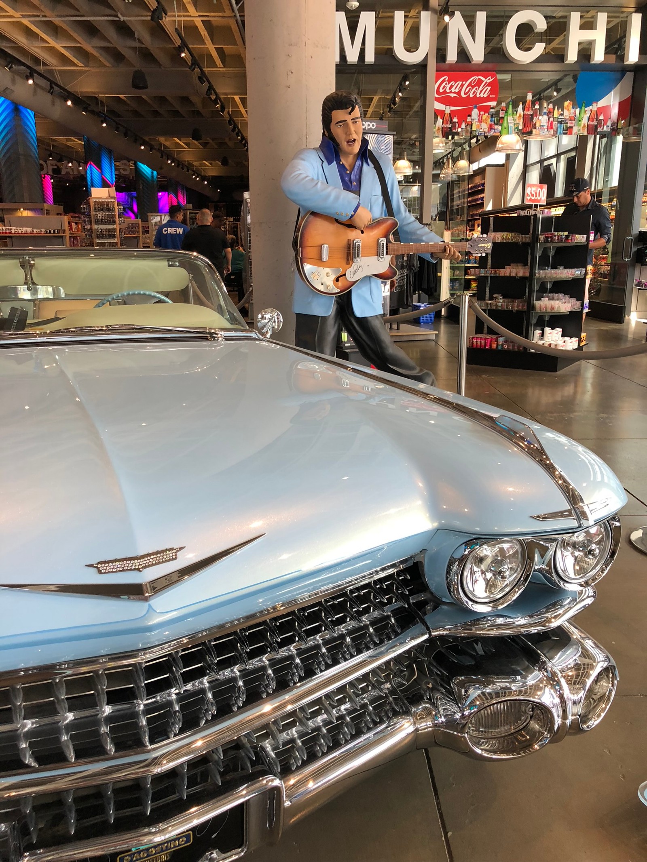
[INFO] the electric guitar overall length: 96 cm
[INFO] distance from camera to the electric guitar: 422 cm
